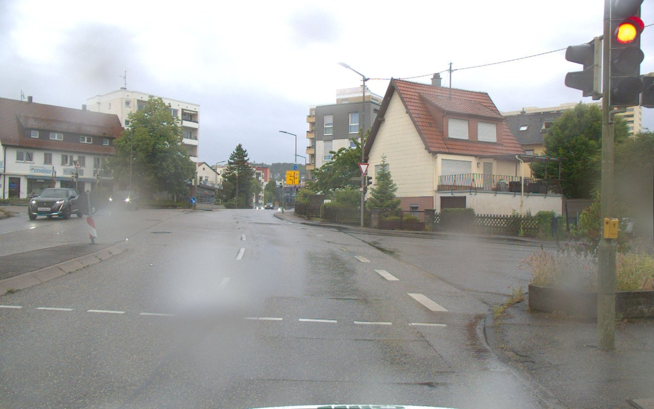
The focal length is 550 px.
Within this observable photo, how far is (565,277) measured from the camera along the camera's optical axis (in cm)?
727

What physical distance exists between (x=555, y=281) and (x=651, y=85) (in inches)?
119

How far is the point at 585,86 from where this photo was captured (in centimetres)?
595

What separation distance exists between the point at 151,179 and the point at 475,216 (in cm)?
5272

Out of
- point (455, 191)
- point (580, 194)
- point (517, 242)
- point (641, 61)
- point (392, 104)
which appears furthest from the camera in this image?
point (580, 194)

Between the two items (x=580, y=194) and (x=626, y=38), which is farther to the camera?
(x=580, y=194)

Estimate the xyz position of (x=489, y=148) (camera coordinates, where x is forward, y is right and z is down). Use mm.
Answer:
(35198, 10083, -3232)

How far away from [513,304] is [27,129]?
7526 cm

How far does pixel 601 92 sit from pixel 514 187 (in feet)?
88.4

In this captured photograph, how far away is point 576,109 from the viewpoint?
40.9 m

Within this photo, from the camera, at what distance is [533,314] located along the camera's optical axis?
7.14 m

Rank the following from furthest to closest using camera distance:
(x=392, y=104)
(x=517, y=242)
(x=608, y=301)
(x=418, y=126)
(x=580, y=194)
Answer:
(x=580, y=194) > (x=392, y=104) > (x=418, y=126) > (x=517, y=242) > (x=608, y=301)

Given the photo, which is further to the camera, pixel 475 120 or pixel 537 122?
pixel 537 122

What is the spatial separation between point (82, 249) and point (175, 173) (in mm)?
63510

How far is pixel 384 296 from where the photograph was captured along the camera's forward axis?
9.07 meters

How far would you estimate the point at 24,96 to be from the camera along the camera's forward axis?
73.7 m

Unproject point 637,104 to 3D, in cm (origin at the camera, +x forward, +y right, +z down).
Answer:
(526, 292, -89)

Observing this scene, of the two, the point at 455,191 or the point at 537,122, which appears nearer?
the point at 455,191

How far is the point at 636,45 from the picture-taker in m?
5.28

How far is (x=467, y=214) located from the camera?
90.6 feet

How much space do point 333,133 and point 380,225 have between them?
34.2 meters

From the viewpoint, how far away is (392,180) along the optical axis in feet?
119

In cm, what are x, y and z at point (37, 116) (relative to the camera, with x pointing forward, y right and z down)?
(7355, -3943, -1080)
